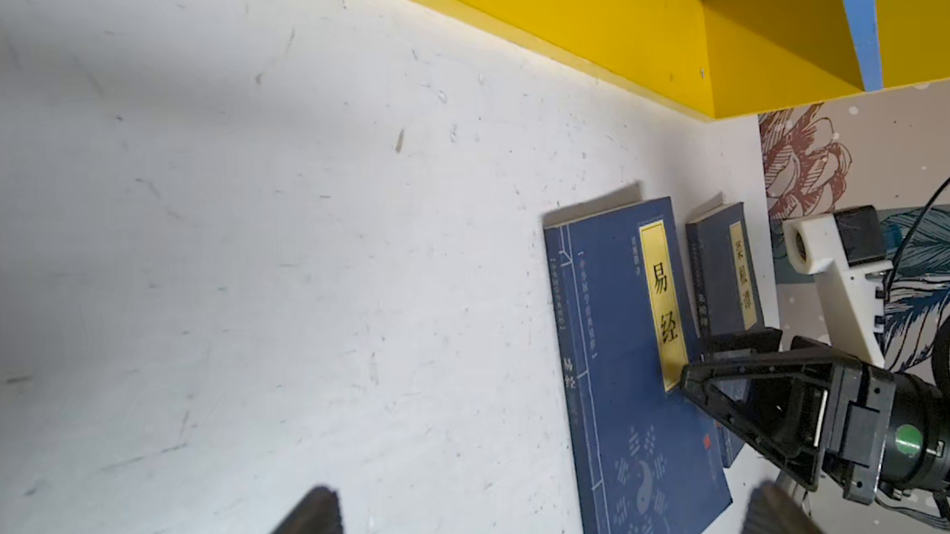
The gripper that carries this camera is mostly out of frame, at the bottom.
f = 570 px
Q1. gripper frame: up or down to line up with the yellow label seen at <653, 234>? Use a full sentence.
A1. In the gripper frame, the vertical direction toward the yellow label seen at <653, 234> is down.

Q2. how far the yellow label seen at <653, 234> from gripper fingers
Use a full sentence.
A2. The yellow label seen at <653, 234> lies roughly 26.0 cm from the fingertips.

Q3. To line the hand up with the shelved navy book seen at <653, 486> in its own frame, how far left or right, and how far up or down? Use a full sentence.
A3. In the gripper frame, pointing the fingers straight at the shelved navy book seen at <653, 486> calls for a shift of 6.4 cm right and 18.8 cm down.

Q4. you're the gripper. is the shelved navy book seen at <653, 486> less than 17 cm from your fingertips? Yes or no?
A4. No

